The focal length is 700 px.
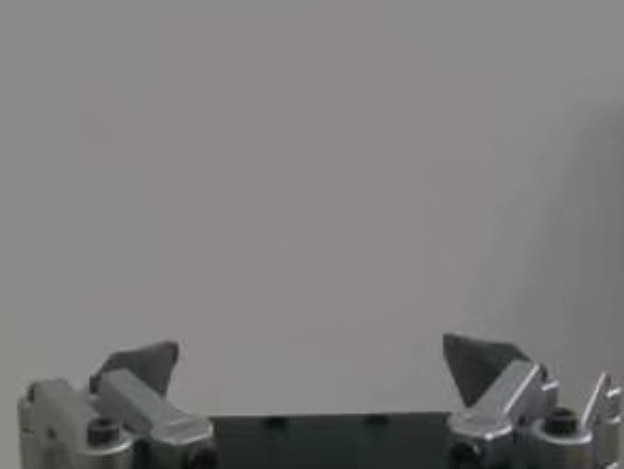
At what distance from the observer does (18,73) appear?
1.828ft

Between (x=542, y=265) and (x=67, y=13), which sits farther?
(x=542, y=265)

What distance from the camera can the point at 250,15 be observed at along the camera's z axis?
0.608 m

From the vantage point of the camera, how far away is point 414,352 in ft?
2.028

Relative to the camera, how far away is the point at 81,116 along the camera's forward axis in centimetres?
56.7

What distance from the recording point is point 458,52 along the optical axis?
655 mm

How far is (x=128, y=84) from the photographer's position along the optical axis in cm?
57.8

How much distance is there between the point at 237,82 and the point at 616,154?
37.4 centimetres

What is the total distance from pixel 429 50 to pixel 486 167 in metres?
0.121

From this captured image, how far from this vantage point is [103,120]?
0.571 metres

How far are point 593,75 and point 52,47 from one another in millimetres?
505

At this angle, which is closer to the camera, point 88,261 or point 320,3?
point 88,261

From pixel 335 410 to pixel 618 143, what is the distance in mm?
376

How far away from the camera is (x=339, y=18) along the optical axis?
2.064 ft

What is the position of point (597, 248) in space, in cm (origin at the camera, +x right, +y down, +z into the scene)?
(26.9, 1.2, 67.0)

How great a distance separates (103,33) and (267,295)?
25.9cm

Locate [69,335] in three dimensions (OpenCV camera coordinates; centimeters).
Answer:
(-19.2, 7.9, 55.1)

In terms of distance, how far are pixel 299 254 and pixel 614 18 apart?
0.403 meters

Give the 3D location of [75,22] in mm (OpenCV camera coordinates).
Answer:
(-197, -177, 571)

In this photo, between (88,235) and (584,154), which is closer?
(88,235)

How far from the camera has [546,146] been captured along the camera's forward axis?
66.8 centimetres
